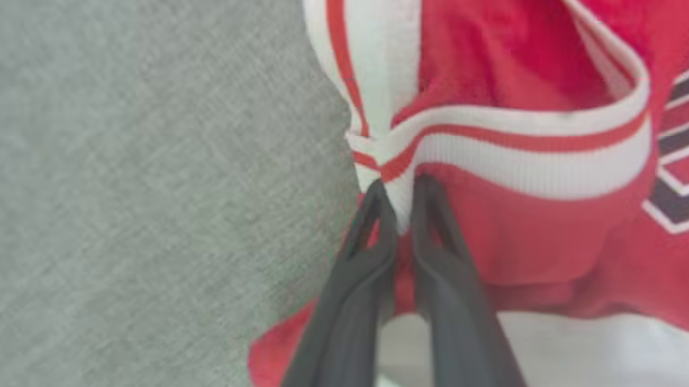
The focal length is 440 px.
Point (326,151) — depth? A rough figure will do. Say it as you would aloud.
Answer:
Thirteen centimetres.
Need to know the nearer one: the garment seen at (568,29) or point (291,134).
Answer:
The garment seen at (568,29).
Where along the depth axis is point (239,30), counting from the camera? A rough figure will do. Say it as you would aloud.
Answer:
Thirteen centimetres.
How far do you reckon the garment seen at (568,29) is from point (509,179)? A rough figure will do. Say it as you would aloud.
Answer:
Five centimetres.
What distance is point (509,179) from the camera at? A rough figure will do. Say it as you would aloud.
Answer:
Ten centimetres.
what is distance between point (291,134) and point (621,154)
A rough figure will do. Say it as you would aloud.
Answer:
Nine centimetres.
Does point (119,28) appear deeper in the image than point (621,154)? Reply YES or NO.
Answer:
YES.
